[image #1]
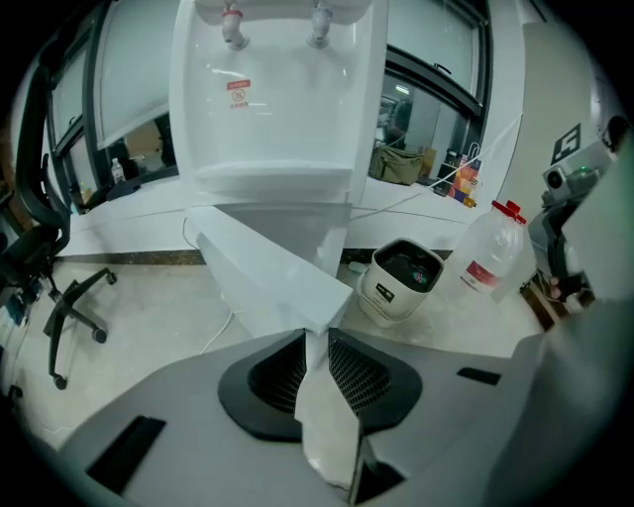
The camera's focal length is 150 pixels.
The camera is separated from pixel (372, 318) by forty-nine centimetres.
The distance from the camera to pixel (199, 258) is sixty-one centimetres.
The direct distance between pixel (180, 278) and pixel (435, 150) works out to one hundred seventy-nine centimetres.
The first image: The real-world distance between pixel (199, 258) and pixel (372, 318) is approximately seventy-nine centimetres.
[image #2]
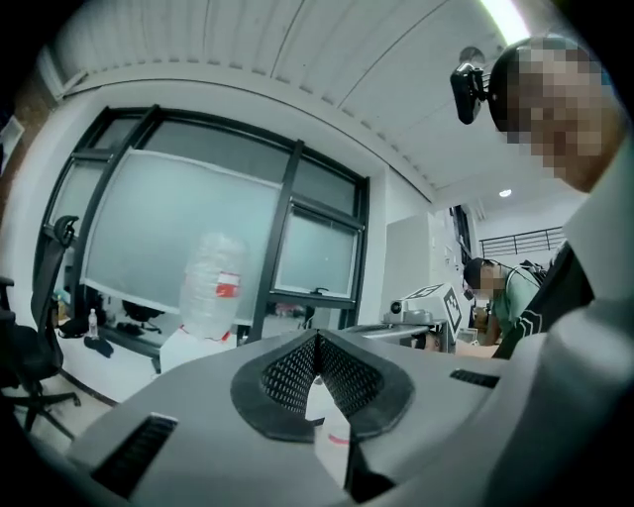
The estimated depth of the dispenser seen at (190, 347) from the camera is forty-one centimetres.
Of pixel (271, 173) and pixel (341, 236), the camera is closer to pixel (271, 173).
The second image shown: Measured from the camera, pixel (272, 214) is one hundred twenty centimetres away.
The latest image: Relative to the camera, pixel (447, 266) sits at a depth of one hundred three centimetres.
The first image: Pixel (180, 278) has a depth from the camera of fifty-five centimetres.
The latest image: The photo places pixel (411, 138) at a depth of one hundred twenty centimetres.
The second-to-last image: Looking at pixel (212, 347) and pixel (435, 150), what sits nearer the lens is pixel (212, 347).
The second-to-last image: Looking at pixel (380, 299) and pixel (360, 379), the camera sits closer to pixel (360, 379).
